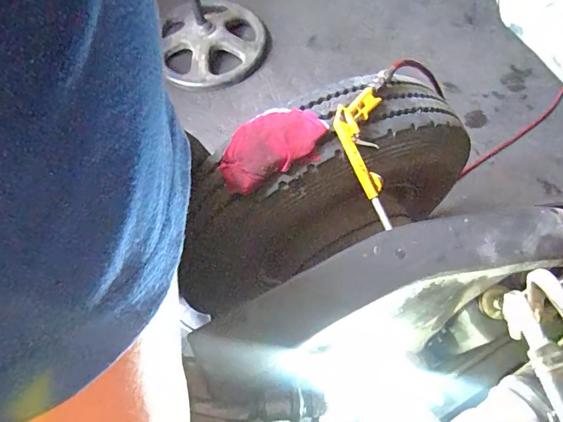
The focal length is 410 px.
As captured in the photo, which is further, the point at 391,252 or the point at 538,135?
the point at 538,135

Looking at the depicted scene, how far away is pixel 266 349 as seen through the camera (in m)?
0.399

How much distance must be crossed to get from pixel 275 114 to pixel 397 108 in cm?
21.3

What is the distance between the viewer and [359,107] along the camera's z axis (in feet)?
2.145

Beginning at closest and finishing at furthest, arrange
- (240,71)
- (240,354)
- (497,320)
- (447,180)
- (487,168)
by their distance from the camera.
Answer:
1. (240,354)
2. (497,320)
3. (447,180)
4. (487,168)
5. (240,71)

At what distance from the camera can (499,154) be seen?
1431mm

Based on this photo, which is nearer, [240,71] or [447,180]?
[447,180]

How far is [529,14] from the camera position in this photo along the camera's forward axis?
2.098ft

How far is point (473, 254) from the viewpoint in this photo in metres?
0.415

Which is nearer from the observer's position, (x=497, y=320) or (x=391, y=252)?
(x=391, y=252)

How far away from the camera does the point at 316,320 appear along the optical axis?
1.346 ft

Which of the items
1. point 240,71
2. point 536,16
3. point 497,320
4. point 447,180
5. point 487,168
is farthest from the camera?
point 240,71

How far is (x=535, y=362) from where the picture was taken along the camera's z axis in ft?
1.059

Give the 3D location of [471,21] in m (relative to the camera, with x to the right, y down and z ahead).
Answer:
(0.782, -0.778, 1.628)

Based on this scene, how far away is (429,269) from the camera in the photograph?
419 mm

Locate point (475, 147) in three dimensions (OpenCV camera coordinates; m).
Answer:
(0.708, -0.232, 1.429)

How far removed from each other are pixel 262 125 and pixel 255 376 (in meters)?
0.420

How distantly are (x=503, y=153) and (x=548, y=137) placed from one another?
180mm

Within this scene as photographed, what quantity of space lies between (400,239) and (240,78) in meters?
1.336

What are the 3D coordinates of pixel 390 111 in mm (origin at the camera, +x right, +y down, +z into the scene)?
(191, -173, 700)

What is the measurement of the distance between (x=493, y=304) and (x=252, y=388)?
0.997 feet

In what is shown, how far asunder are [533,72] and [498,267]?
4.996 feet

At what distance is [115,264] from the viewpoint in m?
0.137
